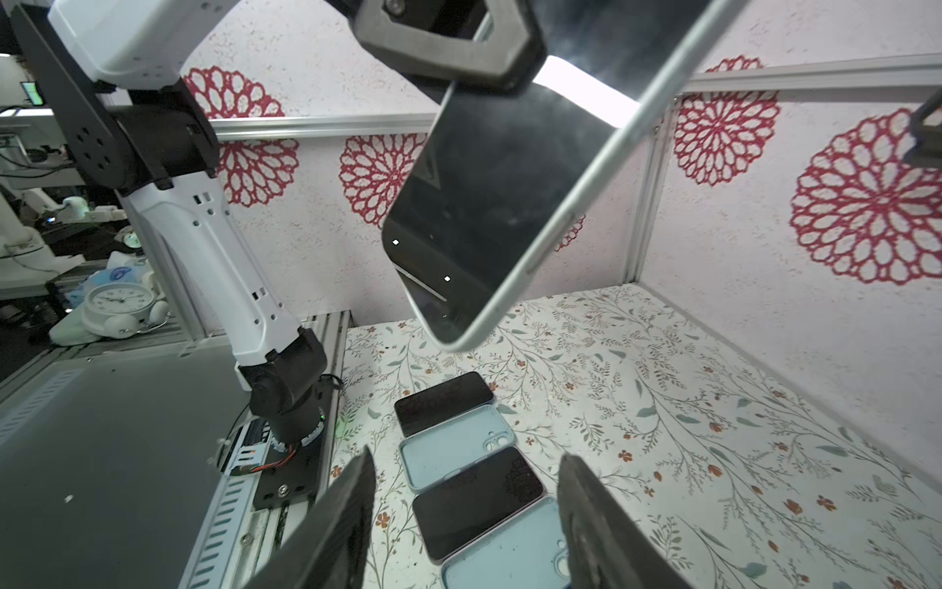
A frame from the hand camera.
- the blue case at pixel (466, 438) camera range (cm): 45.7
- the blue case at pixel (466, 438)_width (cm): 6.7
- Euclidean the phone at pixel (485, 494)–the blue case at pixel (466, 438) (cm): 8.0
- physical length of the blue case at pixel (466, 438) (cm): 15.0
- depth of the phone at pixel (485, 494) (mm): 388
